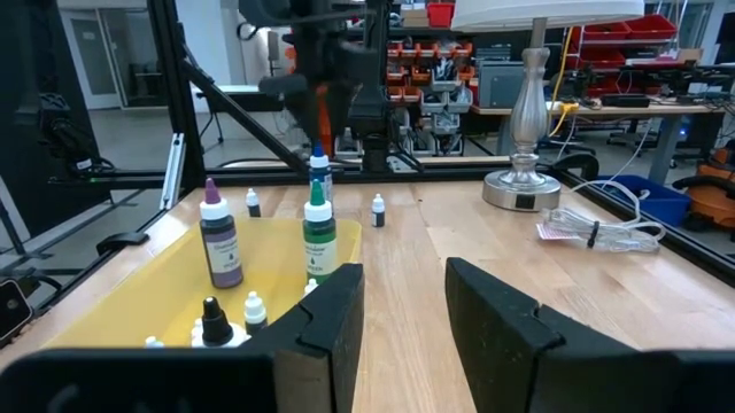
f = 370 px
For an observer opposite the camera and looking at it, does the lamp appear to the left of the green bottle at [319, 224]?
Yes.
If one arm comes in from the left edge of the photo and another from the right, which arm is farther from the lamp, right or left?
Left.
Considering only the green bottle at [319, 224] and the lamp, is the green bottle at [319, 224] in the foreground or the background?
The foreground.
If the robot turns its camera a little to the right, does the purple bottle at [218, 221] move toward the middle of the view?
No.
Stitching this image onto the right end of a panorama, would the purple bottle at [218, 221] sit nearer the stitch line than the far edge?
Yes.
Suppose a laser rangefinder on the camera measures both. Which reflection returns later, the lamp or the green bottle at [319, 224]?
The lamp.
